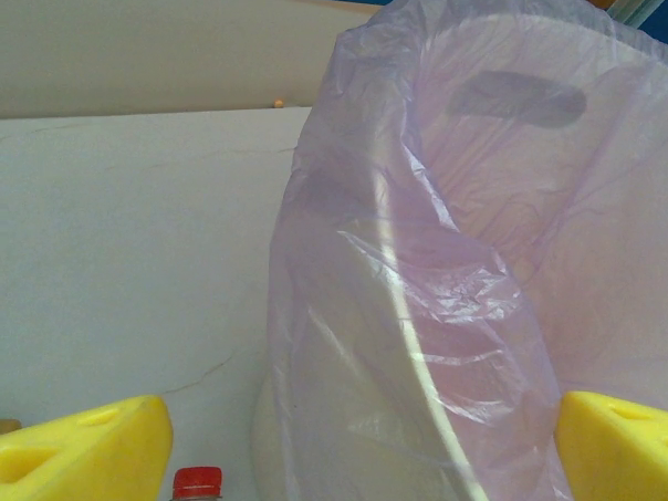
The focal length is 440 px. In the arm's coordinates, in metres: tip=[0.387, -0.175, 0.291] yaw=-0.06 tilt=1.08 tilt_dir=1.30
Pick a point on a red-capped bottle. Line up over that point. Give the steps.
Red-capped bottle: at (197, 484)
Where the gripper would land: (361, 416)
Gap right in the image ≈ -0.023 m
Gap up in the image ≈ 0.010 m (measured parallel to the ground, though from here the point appears below the landing spot)
Image right, in the arm's axes = (cos(yaw), sin(yaw)) = (cos(-0.06), sin(-0.06)) = (0.998, -0.060)
Image up, in the arm's axes = (-sin(yaw), cos(yaw)) = (0.060, 0.998)
Move = gap right × image right + gap up × image up = -0.023 × (0.998, -0.060) + 0.010 × (0.060, 0.998) = (-0.022, 0.011) m
Target = tip + move = (0.387, -0.175) + (-0.022, 0.011) = (0.365, -0.164) m
Distance to move = √((-0.022)² + 0.011²) = 0.025 m
Already lined up (within 0.02 m)? 0.025 ≥ 0.02, so no
